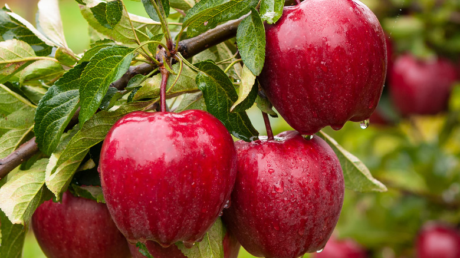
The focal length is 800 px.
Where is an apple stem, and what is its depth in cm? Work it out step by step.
Location: (163, 88)
Opposite edges: (163, 111), (164, 66)
Apparent span = sqrt((164 - 163)^2 + (111 - 66)^2) = 45 px
True span: about 2.6 cm
Distance from the camera = focal length * true span / apparent span = 800 * 2.6 / 45 = 46.2 cm
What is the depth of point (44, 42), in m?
0.549
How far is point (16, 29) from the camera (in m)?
0.550
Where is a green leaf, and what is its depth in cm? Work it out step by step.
Location: (95, 131)
Opposite edges: (51, 172), (147, 101)
Apparent span = sqrt((147 - 51)^2 + (172 - 101)^2) = 119 px
True span: about 7.1 cm
Distance from the camera = focal length * true span / apparent span = 800 * 7.1 / 119 = 47.7 cm
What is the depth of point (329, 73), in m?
0.469
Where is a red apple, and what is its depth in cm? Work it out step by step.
Location: (167, 175)
Opposite edges: (118, 228), (217, 119)
Apparent span = sqrt((217 - 118)^2 + (228 - 119)^2) = 147 px
True span: about 8.3 cm
Distance from the camera = focal length * true span / apparent span = 800 * 8.3 / 147 = 45.2 cm
